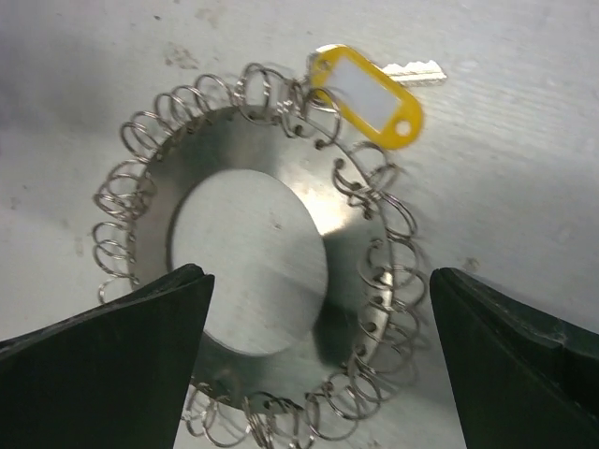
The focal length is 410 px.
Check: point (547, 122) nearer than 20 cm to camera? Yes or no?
Yes
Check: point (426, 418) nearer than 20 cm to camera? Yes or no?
Yes
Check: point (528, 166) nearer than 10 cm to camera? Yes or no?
No
